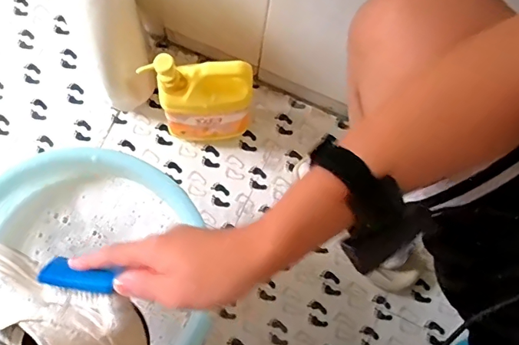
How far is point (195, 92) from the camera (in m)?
0.73
